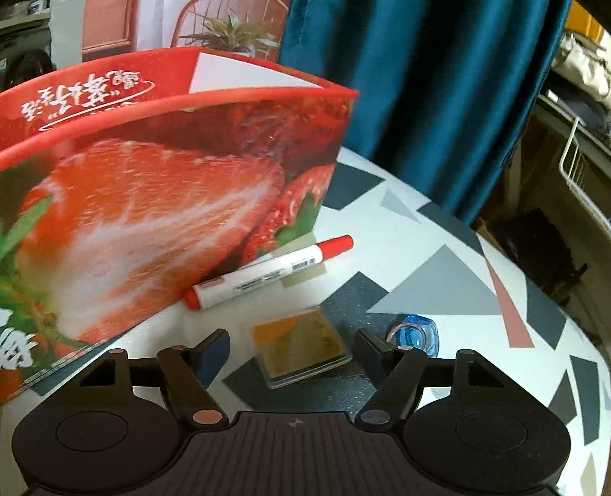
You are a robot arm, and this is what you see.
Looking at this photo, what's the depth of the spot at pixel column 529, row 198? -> approximately 67.7 cm
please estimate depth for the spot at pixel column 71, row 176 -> approximately 7.8 cm
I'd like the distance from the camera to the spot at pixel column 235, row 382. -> approximately 15.7 cm
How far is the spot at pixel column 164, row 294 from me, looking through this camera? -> approximately 16.6 cm
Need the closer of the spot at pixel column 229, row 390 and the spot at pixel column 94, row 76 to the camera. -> the spot at pixel column 229, row 390
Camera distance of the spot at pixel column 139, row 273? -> approximately 13.8 cm
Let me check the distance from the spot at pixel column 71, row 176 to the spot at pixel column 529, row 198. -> approximately 106.6 cm
